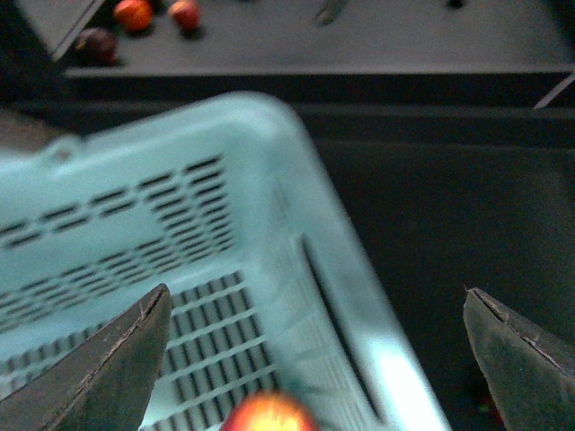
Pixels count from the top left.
hand lined up w/ the basket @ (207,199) to within 0.036 m?
A: Yes
B: No
-> B
how far ahead of the gripper tips is the basket along its axis
A: 0.335 m
B: 1.511 m
C: 0.158 m
D: 0.712 m
-> C
